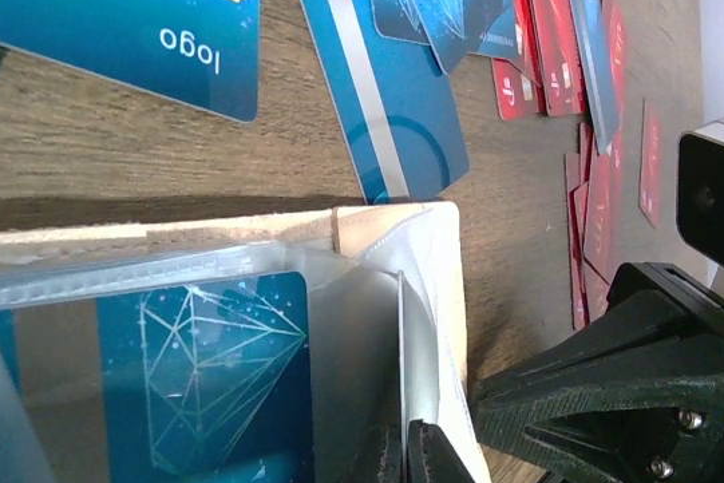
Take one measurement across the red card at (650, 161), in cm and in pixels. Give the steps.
Physical size ≈ 8.9 cm
Edge pixels: (649, 221), (651, 104)
Size in the image = √((651 - 649)² + (221 - 104)²) = 117 px
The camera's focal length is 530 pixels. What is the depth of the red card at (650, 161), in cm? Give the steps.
Distance from the camera = focal length × physical size / size in the image = 530 × 8.9 / 117 = 40.3 cm
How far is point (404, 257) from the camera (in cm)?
12.9
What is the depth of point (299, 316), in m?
0.107
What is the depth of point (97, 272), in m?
0.077
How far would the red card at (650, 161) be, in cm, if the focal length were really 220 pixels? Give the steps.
Distance from the camera = focal length × physical size / size in the image = 220 × 8.9 / 117 = 16.7 cm
